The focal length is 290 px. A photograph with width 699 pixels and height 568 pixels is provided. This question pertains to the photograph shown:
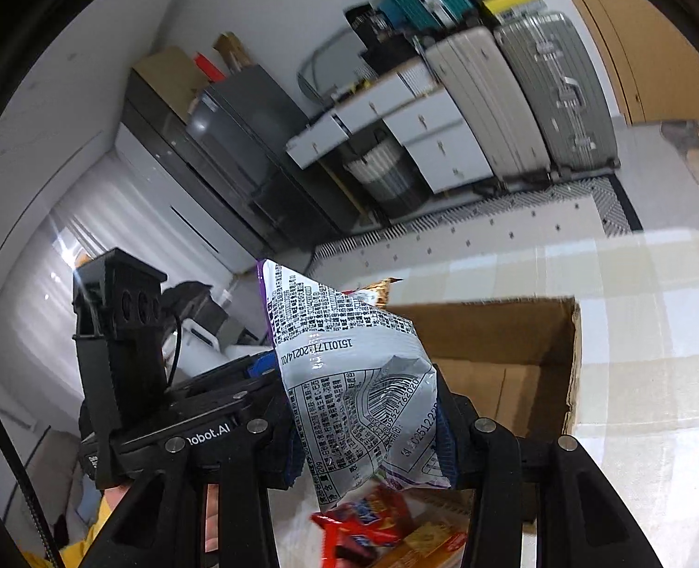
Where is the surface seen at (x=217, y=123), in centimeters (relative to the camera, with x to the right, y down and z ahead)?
(-114.7, -138.3, 198.7)

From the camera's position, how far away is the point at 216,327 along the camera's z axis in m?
1.847

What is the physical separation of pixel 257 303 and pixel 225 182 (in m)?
1.279

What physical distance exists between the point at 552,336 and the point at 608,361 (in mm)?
83

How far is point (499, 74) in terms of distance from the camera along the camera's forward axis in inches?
40.85

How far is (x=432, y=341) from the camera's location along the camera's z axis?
0.312 meters

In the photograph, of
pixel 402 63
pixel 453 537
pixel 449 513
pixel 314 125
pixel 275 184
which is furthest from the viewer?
pixel 275 184

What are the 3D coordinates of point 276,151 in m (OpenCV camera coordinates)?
(-0.601, -1.074, 2.083)

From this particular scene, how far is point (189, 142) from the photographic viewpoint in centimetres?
233.2

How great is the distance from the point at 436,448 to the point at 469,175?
1.890 meters

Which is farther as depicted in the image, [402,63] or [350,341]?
[402,63]

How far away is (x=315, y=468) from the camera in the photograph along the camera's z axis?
0.079m

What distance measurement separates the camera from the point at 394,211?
208.8cm

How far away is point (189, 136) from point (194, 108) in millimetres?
412

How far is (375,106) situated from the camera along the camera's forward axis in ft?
5.070

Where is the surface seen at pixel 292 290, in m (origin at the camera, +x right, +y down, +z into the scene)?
(-0.020, 0.002, 0.099)

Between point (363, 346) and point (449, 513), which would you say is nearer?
point (363, 346)

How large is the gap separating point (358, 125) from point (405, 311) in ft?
5.794

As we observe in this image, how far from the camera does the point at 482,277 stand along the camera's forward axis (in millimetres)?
398

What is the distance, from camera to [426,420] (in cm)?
8.8

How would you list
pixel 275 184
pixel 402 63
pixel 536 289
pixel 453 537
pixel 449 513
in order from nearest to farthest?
pixel 453 537 → pixel 449 513 → pixel 536 289 → pixel 402 63 → pixel 275 184

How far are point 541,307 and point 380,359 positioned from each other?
187 mm

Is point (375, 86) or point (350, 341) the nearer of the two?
point (350, 341)
